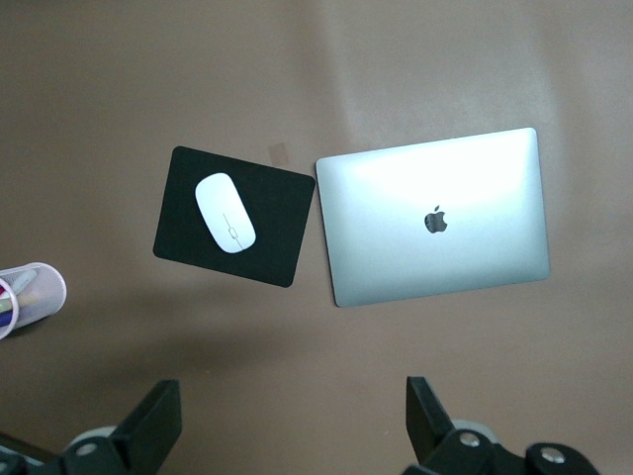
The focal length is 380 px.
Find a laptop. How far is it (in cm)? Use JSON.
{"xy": [442, 217], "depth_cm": 52.8}
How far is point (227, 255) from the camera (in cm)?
54.6
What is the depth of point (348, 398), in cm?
56.0
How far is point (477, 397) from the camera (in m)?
0.555
